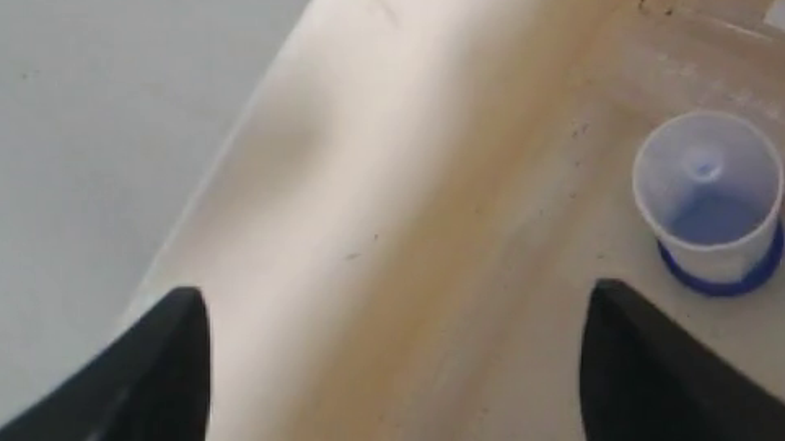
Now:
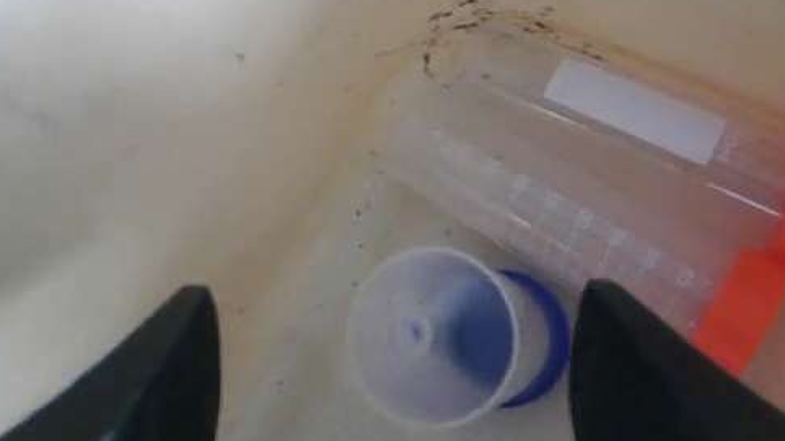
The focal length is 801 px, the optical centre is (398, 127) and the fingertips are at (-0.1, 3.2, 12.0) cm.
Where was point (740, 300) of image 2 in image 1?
out of view
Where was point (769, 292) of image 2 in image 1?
out of view
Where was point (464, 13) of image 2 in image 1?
out of view
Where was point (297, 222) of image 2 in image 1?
[523, 140]
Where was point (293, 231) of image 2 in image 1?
[520, 149]
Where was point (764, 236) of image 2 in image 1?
out of view
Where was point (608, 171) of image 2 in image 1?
out of view
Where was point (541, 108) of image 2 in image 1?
[758, 34]
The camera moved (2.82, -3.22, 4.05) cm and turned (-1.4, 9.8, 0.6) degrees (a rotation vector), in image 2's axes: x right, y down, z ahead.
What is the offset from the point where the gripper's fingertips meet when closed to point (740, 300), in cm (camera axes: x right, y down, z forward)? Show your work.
In image 1: out of view, so can't triangulate
Depth by eye: about 20.0 cm
Right of the camera = (x - centre x) * depth / focal length = (740 - 398) * 20.0 / 801 = 8.5 cm
Down from the camera = (y - centre y) * depth / focal length = (300 - 127) * 20.0 / 801 = 4.3 cm
From the fingertips = (right, down, depth) - fingertips = (8.5, 4.3, 20.0) - (-0.1, 3.2, 12.0) = (8.6, 1.1, 8.0) cm
Between the fingers? no
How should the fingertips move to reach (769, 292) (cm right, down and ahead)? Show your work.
In image 1: out of view, so can't triangulate
Depth by eye: about 19.9 cm
Right of the camera = (x - centre x) * depth / focal length = (769 - 398) * 19.9 / 801 = 9.2 cm
Down from the camera = (y - centre y) * depth / focal length = (292 - 127) * 19.9 / 801 = 4.1 cm
From the fingertips = (right, down, depth) - fingertips = (9.2, 4.1, 19.9) - (-0.1, 3.2, 12.0) = (9.3, 0.9, 7.9) cm
Between the fingers? no
